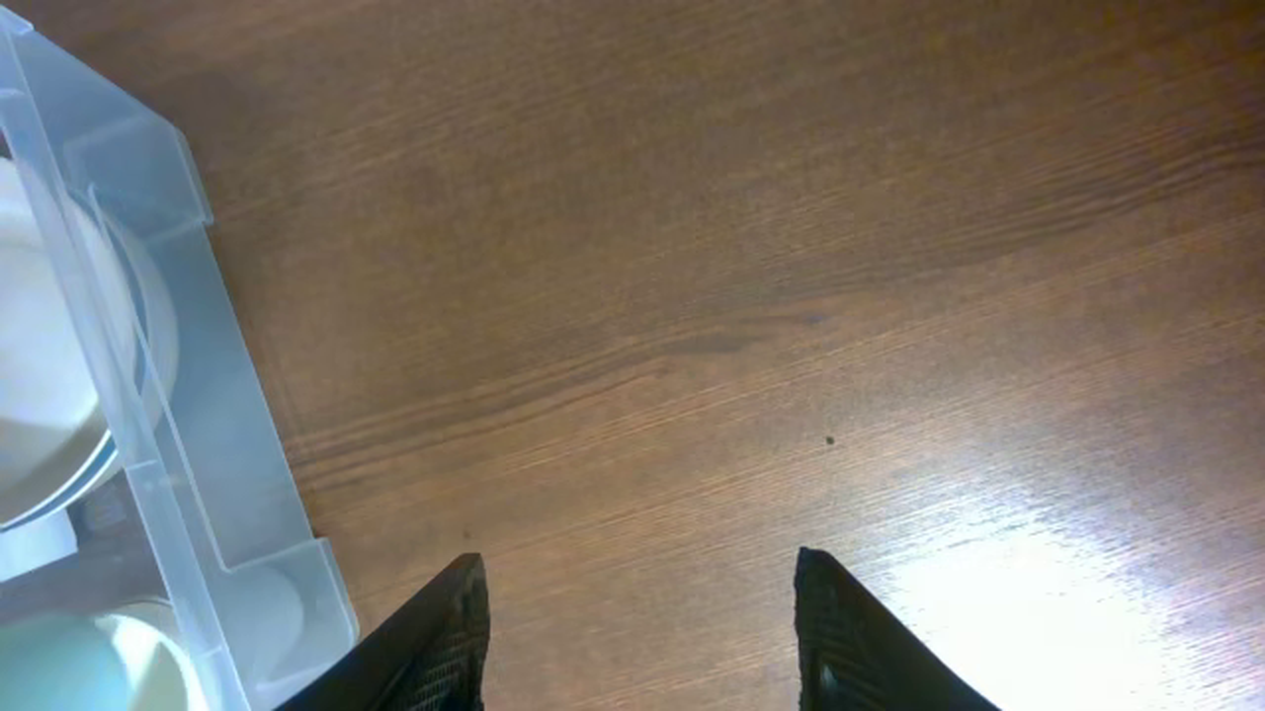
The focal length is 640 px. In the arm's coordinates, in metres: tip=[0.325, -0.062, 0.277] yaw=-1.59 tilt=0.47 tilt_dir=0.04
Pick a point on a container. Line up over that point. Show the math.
Container: at (194, 542)
Spot straight below the gripper: (641, 431)
Offset right in the picture ≈ -0.184 m
Offset up in the picture ≈ -0.039 m
Picture right, in the arm's axes = (cos(yaw), sin(yaw)) = (cos(-1.59), sin(-1.59)) = (-0.019, -1.000)
Picture up, in the arm's axes = (-sin(yaw), cos(yaw)) = (1.000, -0.019)
Move = offset right × picture right + offset up × picture up = -0.184 × (-0.019, -1.000) + (-0.039) × (1.000, -0.019) = (-0.036, 0.185) m
Goal = tip + move = (0.325, -0.062) + (-0.036, 0.185) = (0.289, 0.123) m
Length of the move = √((-0.036)² + 0.185²) = 0.188 m
Lined up to begin with (within 0.02 m)? 0.188 ≥ 0.02, so no
